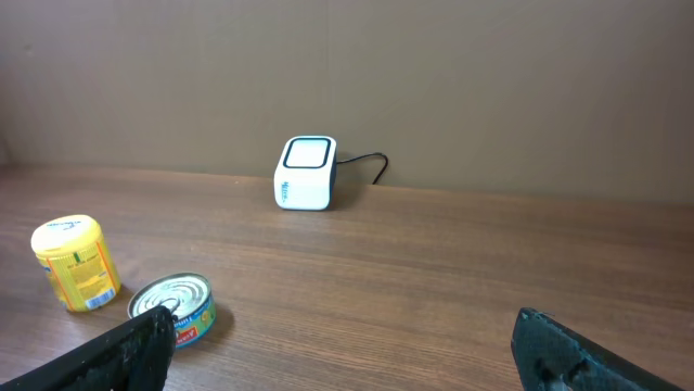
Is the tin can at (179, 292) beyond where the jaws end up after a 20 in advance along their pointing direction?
No

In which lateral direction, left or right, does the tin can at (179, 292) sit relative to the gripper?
Left

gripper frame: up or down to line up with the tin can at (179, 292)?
Down

